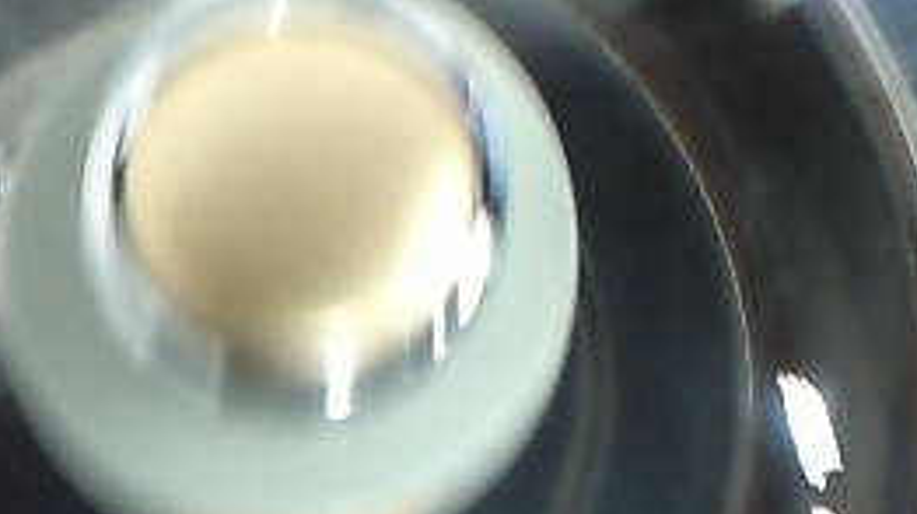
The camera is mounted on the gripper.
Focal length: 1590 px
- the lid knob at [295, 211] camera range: 17 cm
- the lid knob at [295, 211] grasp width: 4 cm
